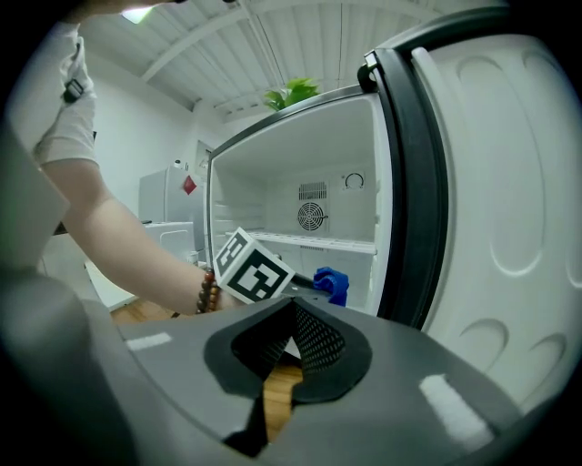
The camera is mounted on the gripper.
the spot at [242, 239] distance from lens ... 160 millimetres
deeper object, the spot at [186, 179] vs the spot at [278, 248] ... The spot at [186, 179]
the spot at [277, 278] depth from viewpoint ... 153 millimetres
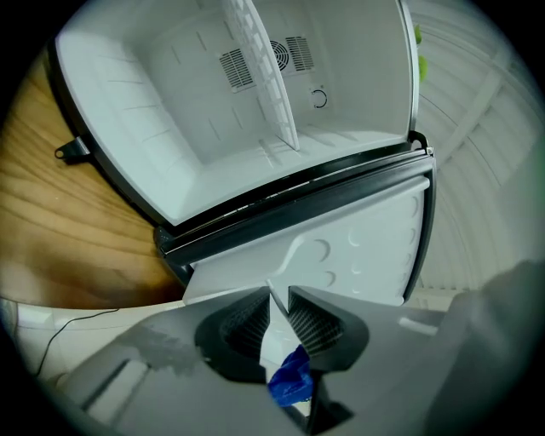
the spot at [359, 244] distance from lens ... 166 millimetres
deeper object, the spot at [186, 212] vs the spot at [352, 213] ... The spot at [186, 212]
the spot at [233, 221] depth from viewpoint ... 141 millimetres
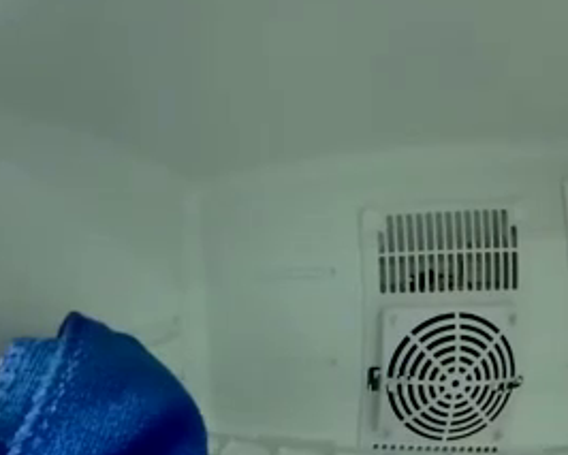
the spot at [229, 191] distance from lens ... 228 millimetres
deeper object, the spot at [97, 174] vs the spot at [206, 359] ... The spot at [206, 359]
the spot at [203, 272] depth from viewpoint ... 225 millimetres
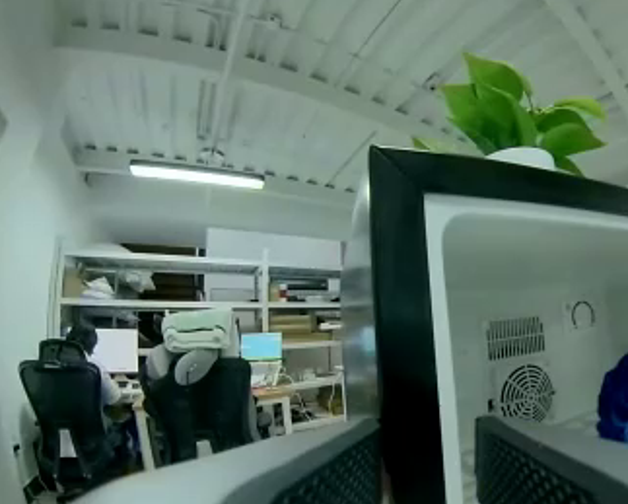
the spot at [413, 72] distance from lens ... 1920 millimetres
deeper object, the spot at [568, 41] vs the spot at [356, 178] ... The spot at [356, 178]
the spot at [440, 30] depth from viewpoint ... 1517 millimetres
